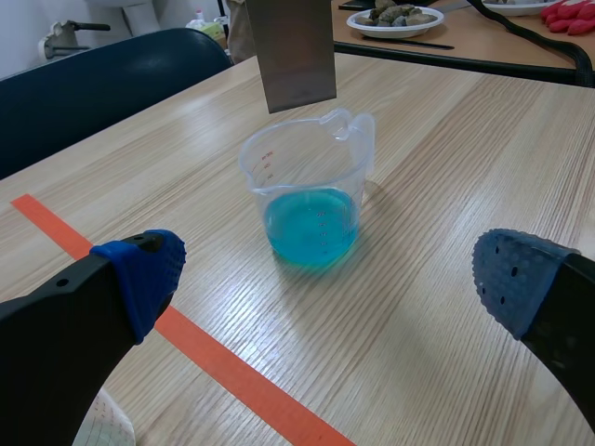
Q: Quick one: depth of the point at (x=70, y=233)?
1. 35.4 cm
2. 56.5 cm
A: 1
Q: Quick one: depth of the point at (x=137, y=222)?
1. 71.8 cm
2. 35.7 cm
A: 2
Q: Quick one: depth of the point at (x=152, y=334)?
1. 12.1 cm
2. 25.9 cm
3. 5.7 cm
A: 2
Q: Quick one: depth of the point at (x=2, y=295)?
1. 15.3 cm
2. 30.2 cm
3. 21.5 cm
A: 2
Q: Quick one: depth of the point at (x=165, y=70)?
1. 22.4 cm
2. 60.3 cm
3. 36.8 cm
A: 2
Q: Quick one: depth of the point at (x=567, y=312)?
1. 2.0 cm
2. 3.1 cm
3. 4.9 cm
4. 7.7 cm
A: 4
